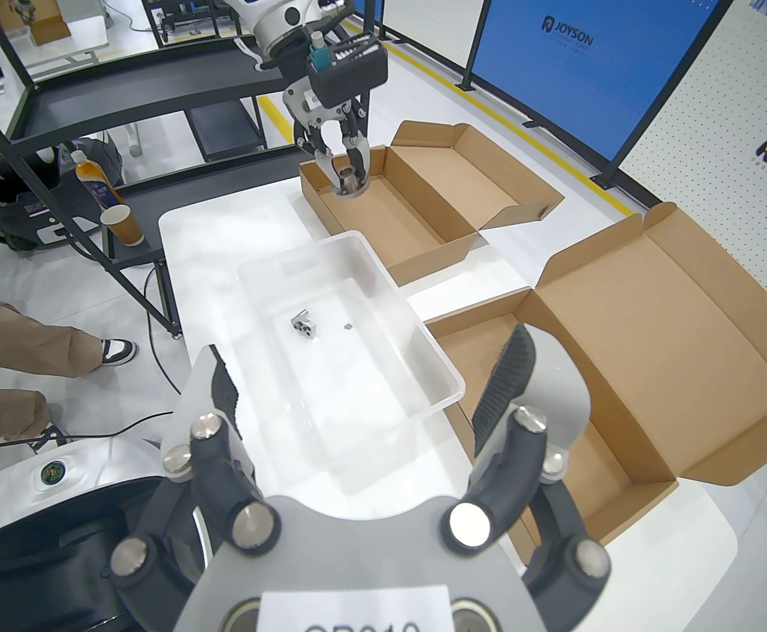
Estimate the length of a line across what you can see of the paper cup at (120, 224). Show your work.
Real size ≈ 11.1 cm
Edge pixels: (111, 207), (131, 246)
Size in pixels = √((131 − 111)² + (246 − 207)²) = 44 px
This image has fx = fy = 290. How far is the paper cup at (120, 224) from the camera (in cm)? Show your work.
Distance = focal length × real size ÷ size in pixels = 290 × 11.1 ÷ 44 = 73.2 cm
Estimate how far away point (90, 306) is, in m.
1.081
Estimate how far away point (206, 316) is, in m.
0.461
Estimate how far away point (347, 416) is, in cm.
40.1
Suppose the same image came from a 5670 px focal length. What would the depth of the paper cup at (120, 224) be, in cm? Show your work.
Distance = focal length × real size ÷ size in pixels = 5670 × 11.1 ÷ 44 = 1430.4 cm
